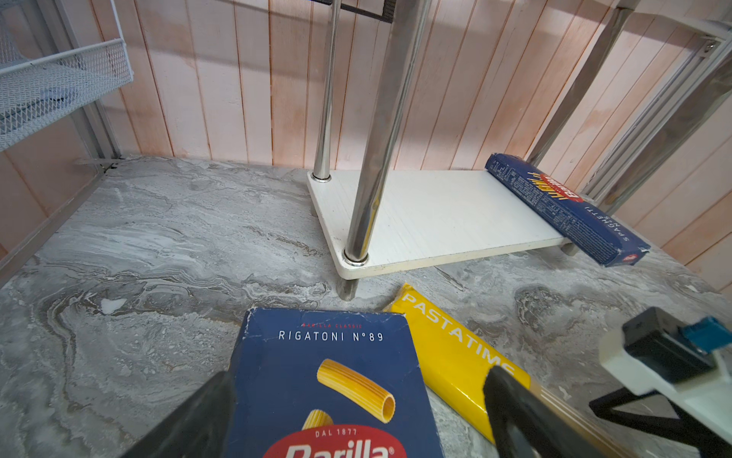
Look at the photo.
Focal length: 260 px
[request] What's the offset between my fingertips and the chrome post at [321, 170], per axis of my own frame in meters?
[reply] left by 0.049 m; up by 0.000 m; forward by 0.316 m
[request] The gripper needs to line up with the wide Barilla box at [596, 233]; what side-to-side move does that take in meters?
[reply] right by 0.342 m
[request] Is the wide Barilla box at [596, 233] beyond where the jaws end up after a 0.4 m advance along their pointing direction?
[reply] no
